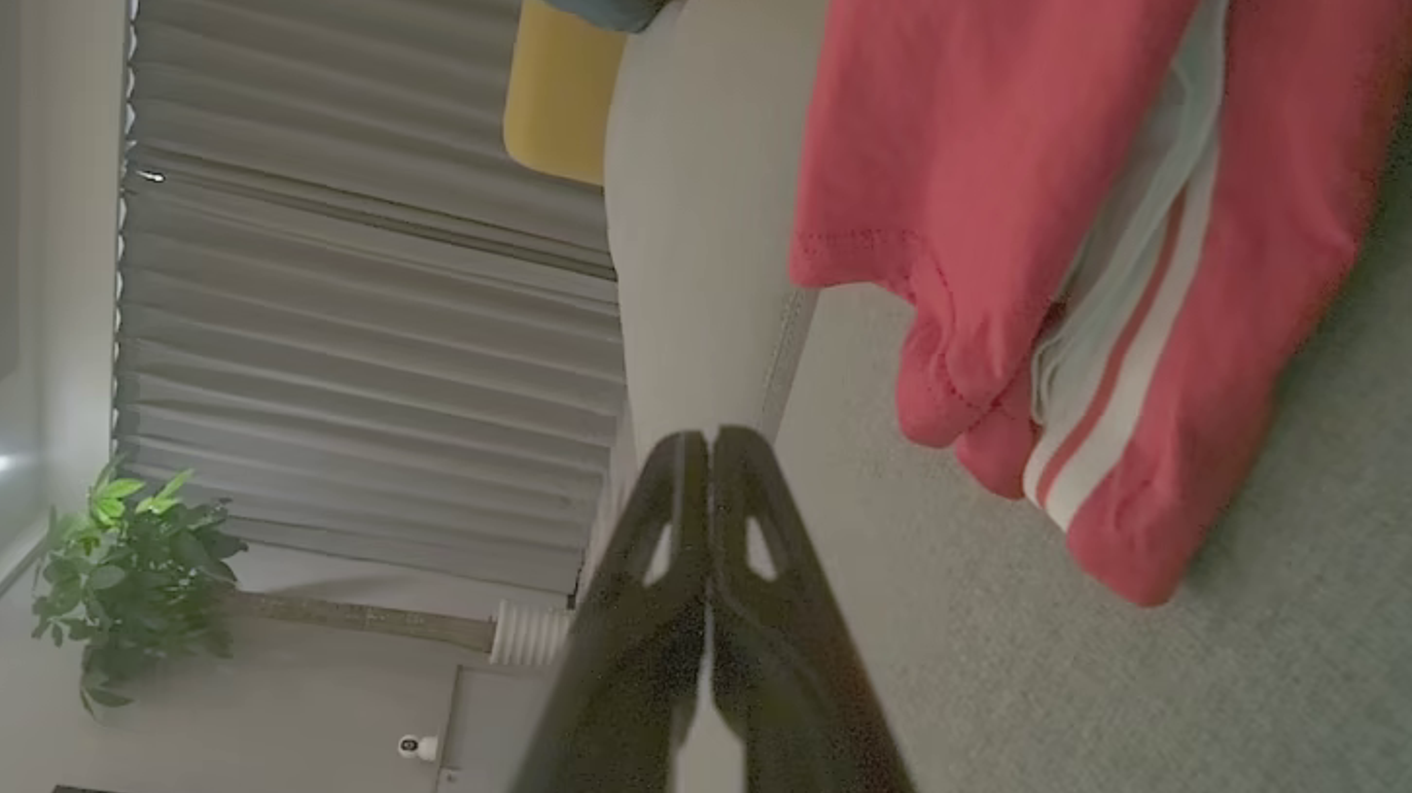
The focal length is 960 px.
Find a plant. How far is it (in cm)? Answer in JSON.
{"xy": [133, 576], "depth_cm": 320.6}
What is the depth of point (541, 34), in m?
2.69
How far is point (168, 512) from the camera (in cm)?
347.3
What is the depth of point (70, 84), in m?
3.45
